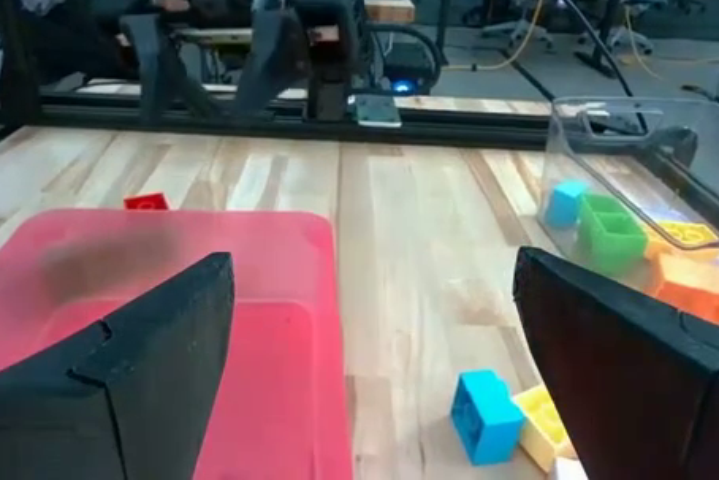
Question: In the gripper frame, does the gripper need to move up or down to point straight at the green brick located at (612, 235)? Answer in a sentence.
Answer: In the gripper's frame, pointing straight at the green brick located at (612, 235) requires the gripper to move down.

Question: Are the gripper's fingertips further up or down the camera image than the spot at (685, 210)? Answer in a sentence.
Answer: The gripper's fingertips are further down in the camera image.

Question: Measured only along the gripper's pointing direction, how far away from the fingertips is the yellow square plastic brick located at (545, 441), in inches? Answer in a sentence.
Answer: The fingertips would draw level with the yellow square plastic brick located at (545, 441) after a forward move of 3.7 in.

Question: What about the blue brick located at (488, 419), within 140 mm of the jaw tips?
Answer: no

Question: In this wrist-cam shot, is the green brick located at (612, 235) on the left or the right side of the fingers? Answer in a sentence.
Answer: With the gripper as reference, the green brick located at (612, 235) sits to the right.

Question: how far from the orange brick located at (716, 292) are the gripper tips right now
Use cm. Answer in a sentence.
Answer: Measured from the fingertips, the orange brick located at (716, 292) is 29.9 cm away.

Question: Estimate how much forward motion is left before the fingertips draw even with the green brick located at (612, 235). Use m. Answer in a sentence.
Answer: The approach depth from the fingertips to the green brick located at (612, 235) is about 0.234 m.

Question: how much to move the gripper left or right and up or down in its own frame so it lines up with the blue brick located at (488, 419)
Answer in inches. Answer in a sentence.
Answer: To center the blue brick located at (488, 419) on the tool axis, the gripper moves 2.4 in right and 5.2 in down.

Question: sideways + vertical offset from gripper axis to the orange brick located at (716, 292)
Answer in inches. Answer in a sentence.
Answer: Aligning the claw with the orange brick located at (716, 292) in the tool frame takes 8.6 in right and 4.3 in down.

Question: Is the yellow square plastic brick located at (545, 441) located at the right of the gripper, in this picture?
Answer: yes

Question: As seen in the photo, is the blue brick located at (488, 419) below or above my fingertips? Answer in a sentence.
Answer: In the photo, the blue brick located at (488, 419) is below the fingertips.

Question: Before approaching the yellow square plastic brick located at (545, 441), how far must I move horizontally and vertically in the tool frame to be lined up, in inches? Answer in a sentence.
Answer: To line the gripper up with the yellow square plastic brick located at (545, 441) in its own frame, it should move 3.6 in right and 5.7 in down.

